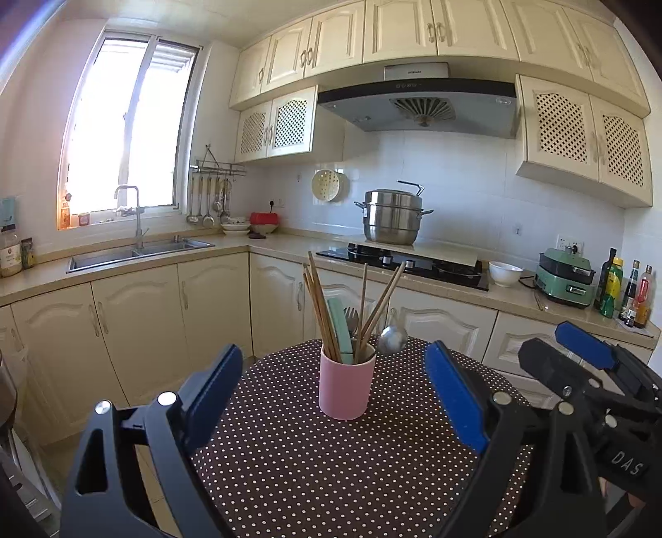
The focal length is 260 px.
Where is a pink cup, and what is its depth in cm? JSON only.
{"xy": [346, 385], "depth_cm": 33.7}
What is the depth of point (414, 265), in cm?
98.7
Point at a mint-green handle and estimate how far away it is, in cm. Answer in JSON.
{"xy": [340, 329], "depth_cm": 38.8}
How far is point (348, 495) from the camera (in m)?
0.22
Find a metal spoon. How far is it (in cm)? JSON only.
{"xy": [392, 339], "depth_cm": 33.8}
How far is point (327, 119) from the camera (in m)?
1.34
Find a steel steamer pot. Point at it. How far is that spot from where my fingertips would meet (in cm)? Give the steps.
Where the fingertips would meet: pixel (332, 343), depth ≈ 13.1 cm
Steel steamer pot: pixel (392, 217), depth ≈ 109.7 cm
Ahead = object depth - fingertip depth = 109.7 - 13.1 = 96.6 cm
Right of the fingertips ≈ 26.5 cm
Down from the fingertips ≈ -29.9 cm
Total distance = √(ahead² + right² + down²) = √(96.6² + 26.5² + (-29.9)²) = 104.5 cm
